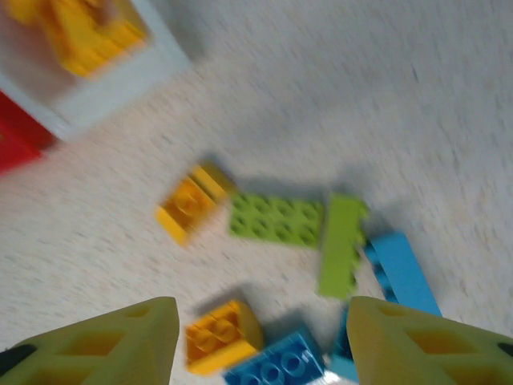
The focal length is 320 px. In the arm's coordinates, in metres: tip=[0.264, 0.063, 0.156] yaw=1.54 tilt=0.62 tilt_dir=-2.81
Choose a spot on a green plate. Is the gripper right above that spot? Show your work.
Green plate: pixel (276, 218)
Spot straight below the gripper: (308, 265)
Offset right in the image ≈ -0.018 m
Offset up in the image ≈ 0.032 m
Image right, in the arm's axes = (cos(yaw), sin(yaw)) = (cos(1.54), sin(1.54)) = (0.031, 1.000)
Image up, in the arm's axes = (-sin(yaw), cos(yaw)) = (-1.000, 0.031)
Move = offset right · image right + offset up · image up = -0.018 · (0.031, 1.000) + 0.032 · (-1.000, 0.031) = (-0.033, -0.017) m
Target = tip + move = (0.264, 0.063) + (-0.033, -0.017) = (0.231, 0.046) m
Distance to move = √((-0.033)² + (-0.017)²) = 0.037 m
Lined up (within 0.02 m)? 0.037 ≥ 0.02, so no
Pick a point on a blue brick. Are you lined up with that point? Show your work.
Blue brick: pixel (276, 365)
Spot straight below the gripper: (308, 265)
Offset right in the image ≈ -0.020 m
Offset up in the image ≈ -0.065 m
Image right, in the arm's axes = (cos(yaw), sin(yaw)) = (cos(1.54), sin(1.54)) = (0.031, 1.000)
Image up, in the arm's axes = (-sin(yaw), cos(yaw)) = (-1.000, 0.031)
Move = offset right · image right + offset up · image up = -0.020 · (0.031, 1.000) + (-0.065) · (-1.000, 0.031) = (0.064, -0.022) m
Target = tip + move = (0.264, 0.063) + (0.064, -0.022) = (0.328, 0.041) m
Distance to move = √(0.064² + (-0.022)²) = 0.068 m
Lined up (within 0.02 m)? 0.068 ≥ 0.02, so no
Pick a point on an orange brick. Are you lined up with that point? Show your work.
Orange brick: pixel (216, 335)
Spot straight below the gripper: (308, 265)
Offset right in the image ≈ -0.061 m
Offset up in the image ≈ -0.047 m
Image right, in the arm's axes = (cos(yaw), sin(yaw)) = (cos(1.54), sin(1.54)) = (0.031, 1.000)
Image up, in the arm's axes = (-sin(yaw), cos(yaw)) = (-1.000, 0.031)
Move = offset right · image right + offset up · image up = -0.061 · (0.031, 1.000) + (-0.047) · (-1.000, 0.031) = (0.045, -0.062) m
Target = tip + move = (0.264, 0.063) + (0.045, -0.062) = (0.309, 0.001) m
Distance to move = √(0.045² + (-0.062)²) = 0.077 m
Lined up (within 0.02 m)? 0.077 ≥ 0.02, so no
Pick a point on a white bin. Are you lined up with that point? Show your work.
White bin: pixel (120, 76)
Spot straight below the gripper: (308, 265)
Offset right in the image ≈ -0.124 m
Offset up in the image ≈ 0.134 m
Image right, in the arm's axes = (cos(yaw), sin(yaw)) = (cos(1.54), sin(1.54)) = (0.031, 1.000)
Image up, in the arm's axes = (-sin(yaw), cos(yaw)) = (-1.000, 0.031)
Move = offset right · image right + offset up · image up = -0.124 · (0.031, 1.000) + 0.134 · (-1.000, 0.031) = (-0.138, -0.120) m
Target = tip + move = (0.264, 0.063) + (-0.138, -0.120) = (0.126, -0.057) m
Distance to move = √((-0.138)² + (-0.120)²) = 0.183 m
Lined up (within 0.02 m)? 0.183 ≥ 0.02, so no
